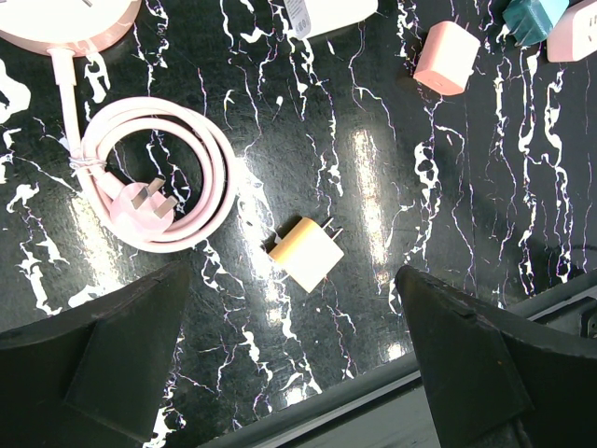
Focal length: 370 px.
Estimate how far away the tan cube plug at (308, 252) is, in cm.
27.3
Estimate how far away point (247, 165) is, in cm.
27.4
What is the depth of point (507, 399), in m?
0.07
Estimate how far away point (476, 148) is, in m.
0.35
